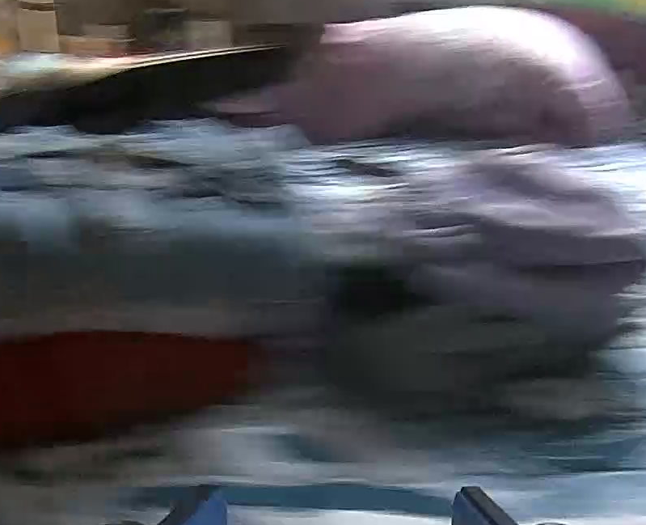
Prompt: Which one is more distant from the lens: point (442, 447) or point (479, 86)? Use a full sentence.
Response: Of point (442, 447) and point (479, 86), the more remote from the camera is point (479, 86).

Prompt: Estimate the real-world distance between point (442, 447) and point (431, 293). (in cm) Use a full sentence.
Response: Taking depth into account, point (442, 447) and point (431, 293) are 8 cm apart.

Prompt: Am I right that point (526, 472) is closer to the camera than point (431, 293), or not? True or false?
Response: true

